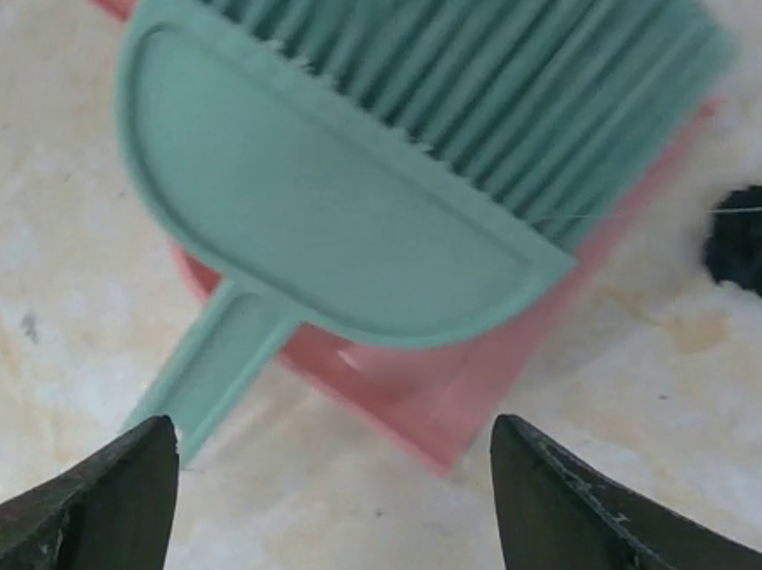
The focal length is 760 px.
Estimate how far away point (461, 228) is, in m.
0.175
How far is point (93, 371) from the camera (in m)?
0.271
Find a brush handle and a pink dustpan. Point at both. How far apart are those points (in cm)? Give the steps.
Brush handle: at (242, 329), depth ≈ 19.3 cm
Pink dustpan: at (427, 393), depth ≈ 25.3 cm
Offset across the image ≈ 5.7 cm
Depth offset = 25.3 - 19.3 = 6.0 cm
Total distance = sqrt(offset across the image^2 + depth offset^2) = sqrt(5.7^2 + 6.0^2) = 8.3 cm
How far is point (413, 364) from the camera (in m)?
0.253
